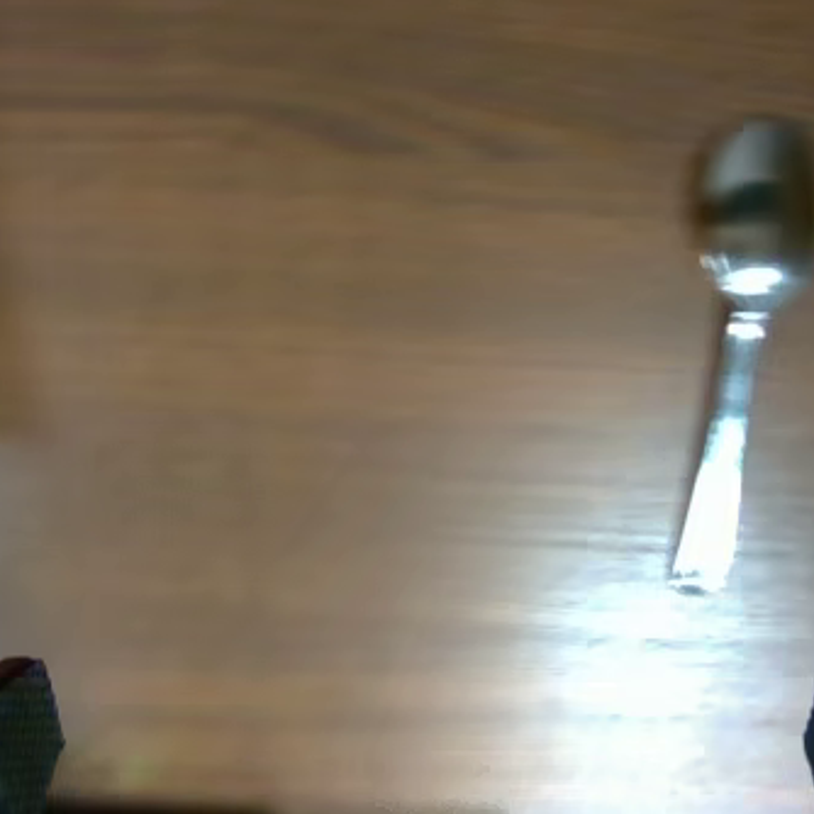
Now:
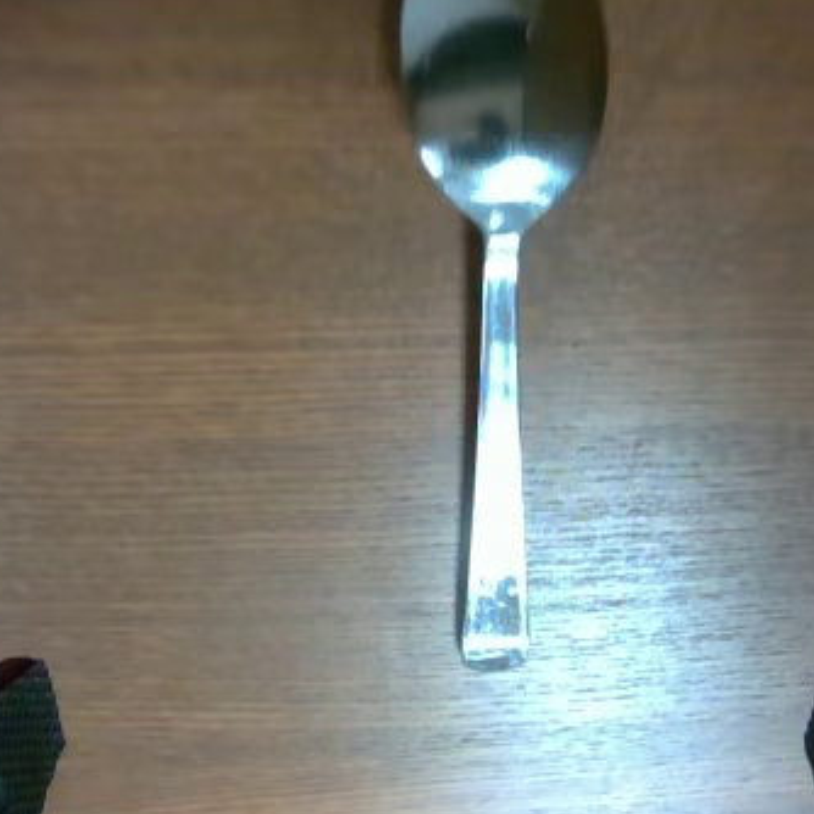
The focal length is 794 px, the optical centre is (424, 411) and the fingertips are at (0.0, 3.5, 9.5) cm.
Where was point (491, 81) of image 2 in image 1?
[756, 222]
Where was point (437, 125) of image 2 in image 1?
[720, 243]
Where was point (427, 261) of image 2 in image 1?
[684, 320]
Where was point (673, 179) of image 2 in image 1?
out of view
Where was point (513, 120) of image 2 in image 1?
[767, 245]
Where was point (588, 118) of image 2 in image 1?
[803, 248]
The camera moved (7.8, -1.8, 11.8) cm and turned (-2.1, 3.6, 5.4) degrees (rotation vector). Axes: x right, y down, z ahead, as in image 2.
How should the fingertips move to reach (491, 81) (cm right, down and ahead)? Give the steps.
Match in image 1: (756, 222)
Lens distortion: small
Without the rotation = (756, 222) rotated by (2.1, -3.6, -5.4) degrees = (682, 168)
Shift in x = 682 - 491 = 191 px
Pixels from centre = 682 - 424 = 258 px
Depth = (focal length * move right - pixels from centre * move ahead) / shift = (794 * 7.8 - 258 * 11.8) / 191 = (6193.2 - 3044.4) / 191 = 3148.8 / 191 = 16.5 cm
Right of the camera = (x - centre x) * depth / focal length = (491 - 424) * 16.5 / 794 = 1.4 cm
Down from the camera = (y - centre y) * depth / focal length = (81 - 411) * 16.5 / 794 = -6.9 cm
Offset = (right, down, depth) - fingertips = (1.4, -6.9, 16.5) - (0.0, 3.5, 9.5) = (1.4, -10.4, 7.0) cm
Between the fingers? no
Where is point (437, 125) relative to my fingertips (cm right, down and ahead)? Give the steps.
Match in image 1: (720, 243)
Lens distortion: small
Without the rotation = (720, 243) rotated by (2.1, -3.6, -5.4) degrees = (649, 192)
Shift in x = 649 - 437 = 212 px
Pixels from centre = 649 - 424 = 225 px
Depth = (focal length * move right - pixels from centre * move ahead) / shift = (794 * 7.8 - 225 * 11.8) / 212 = (6193.2 - 2655) / 212 = 3538.2 / 212 = 16.7 cm
Right of the camera = (x - centre x) * depth / focal length = (437 - 424) * 16.7 / 794 = 0.3 cm
Down from the camera = (y - centre y) * depth / focal length = (125 - 411) * 16.7 / 794 = -6.0 cm
Offset = (right, down, depth) - fingertips = (0.3, -6.0, 16.7) - (0.0, 3.5, 9.5) = (0.3, -9.5, 7.2) cm
Between the fingers? no
